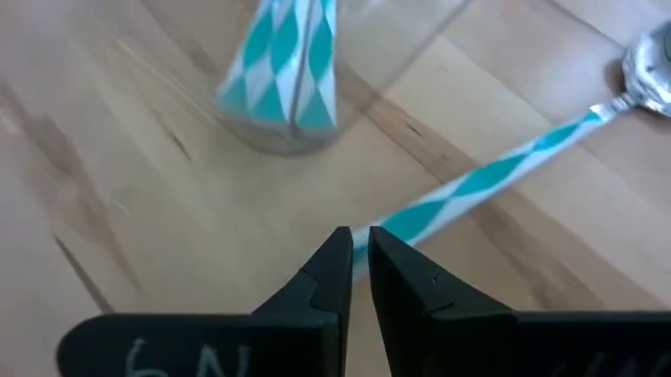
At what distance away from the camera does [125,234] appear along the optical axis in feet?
0.418

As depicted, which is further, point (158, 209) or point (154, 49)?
point (154, 49)

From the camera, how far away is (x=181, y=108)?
5.72 inches

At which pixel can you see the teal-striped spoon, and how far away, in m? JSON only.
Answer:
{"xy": [493, 172], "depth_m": 0.130}

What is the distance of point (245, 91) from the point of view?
127 millimetres

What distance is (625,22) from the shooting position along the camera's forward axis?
0.159 m

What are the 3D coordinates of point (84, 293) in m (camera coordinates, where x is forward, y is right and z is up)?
(0.120, -0.089, -0.039)

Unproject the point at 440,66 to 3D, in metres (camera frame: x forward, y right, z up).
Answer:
(0.151, 0.048, 0.053)

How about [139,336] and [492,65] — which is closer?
[139,336]

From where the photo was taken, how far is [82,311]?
0.118 m

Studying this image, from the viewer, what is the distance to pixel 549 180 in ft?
0.436

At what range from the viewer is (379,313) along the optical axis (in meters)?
0.092

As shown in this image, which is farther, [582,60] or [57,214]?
[582,60]

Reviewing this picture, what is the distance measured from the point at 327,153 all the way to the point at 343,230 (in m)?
0.045

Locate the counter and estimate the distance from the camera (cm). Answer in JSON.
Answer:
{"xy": [125, 179], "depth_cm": 13.5}

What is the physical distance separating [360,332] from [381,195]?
50mm

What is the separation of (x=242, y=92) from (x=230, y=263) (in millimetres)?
63

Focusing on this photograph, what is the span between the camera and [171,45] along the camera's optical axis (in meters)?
0.156

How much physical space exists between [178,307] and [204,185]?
45 millimetres
